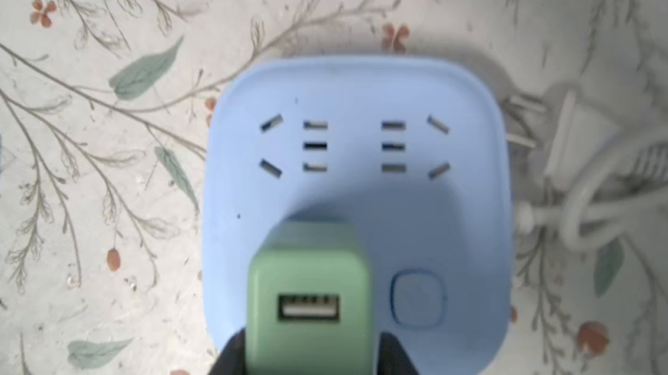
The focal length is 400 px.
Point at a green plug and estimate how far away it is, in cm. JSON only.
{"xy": [307, 268], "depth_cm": 8.0}
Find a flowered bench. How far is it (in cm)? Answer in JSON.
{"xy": [15, 30], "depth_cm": 16.8}
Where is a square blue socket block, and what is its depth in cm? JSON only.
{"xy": [357, 189], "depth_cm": 12.6}
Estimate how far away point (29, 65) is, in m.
0.167
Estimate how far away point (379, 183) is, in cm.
12.6
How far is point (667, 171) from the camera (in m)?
0.150
